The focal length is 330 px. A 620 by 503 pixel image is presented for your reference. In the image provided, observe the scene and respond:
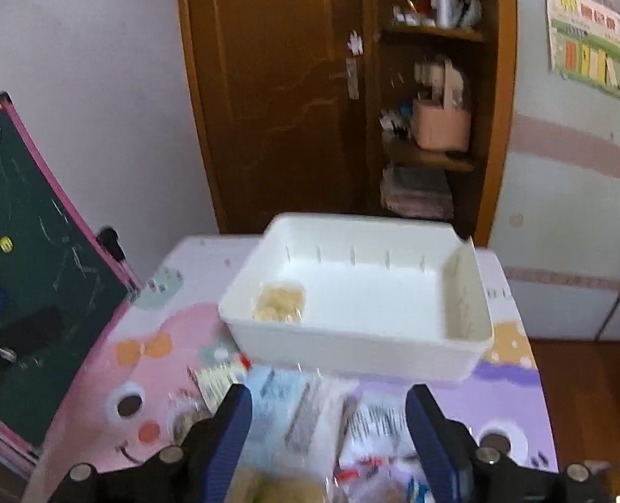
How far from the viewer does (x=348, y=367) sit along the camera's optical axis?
0.357 metres

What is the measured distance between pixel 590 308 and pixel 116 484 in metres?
1.543

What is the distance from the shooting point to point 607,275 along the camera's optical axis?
887 mm

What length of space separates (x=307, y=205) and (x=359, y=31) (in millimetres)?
931

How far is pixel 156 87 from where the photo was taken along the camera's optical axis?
46.45 inches

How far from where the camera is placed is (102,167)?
0.958 metres

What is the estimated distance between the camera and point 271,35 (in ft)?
4.125

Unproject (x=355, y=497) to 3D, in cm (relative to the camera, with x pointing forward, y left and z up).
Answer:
(22.2, -3.7, -21.1)

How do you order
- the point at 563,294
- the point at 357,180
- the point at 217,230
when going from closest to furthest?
the point at 563,294
the point at 357,180
the point at 217,230

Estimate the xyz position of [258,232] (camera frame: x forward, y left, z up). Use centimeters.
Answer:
(188.3, 29.7, 11.3)

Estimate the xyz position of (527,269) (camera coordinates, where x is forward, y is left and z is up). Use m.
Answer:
(0.975, -0.766, -0.035)

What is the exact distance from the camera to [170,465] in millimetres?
64

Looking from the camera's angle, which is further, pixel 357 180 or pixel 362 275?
pixel 357 180

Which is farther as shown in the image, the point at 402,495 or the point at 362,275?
the point at 362,275

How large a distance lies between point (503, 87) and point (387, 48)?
0.698 m

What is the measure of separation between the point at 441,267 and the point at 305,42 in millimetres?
1247

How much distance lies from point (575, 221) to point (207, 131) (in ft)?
5.479

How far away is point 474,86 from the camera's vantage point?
83.3cm

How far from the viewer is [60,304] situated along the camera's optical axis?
564mm

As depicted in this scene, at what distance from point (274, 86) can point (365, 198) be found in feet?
2.379

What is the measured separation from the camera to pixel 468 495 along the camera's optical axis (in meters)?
0.054

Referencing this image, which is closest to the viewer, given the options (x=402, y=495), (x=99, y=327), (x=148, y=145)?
(x=402, y=495)

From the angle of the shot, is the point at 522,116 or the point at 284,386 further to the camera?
the point at 522,116
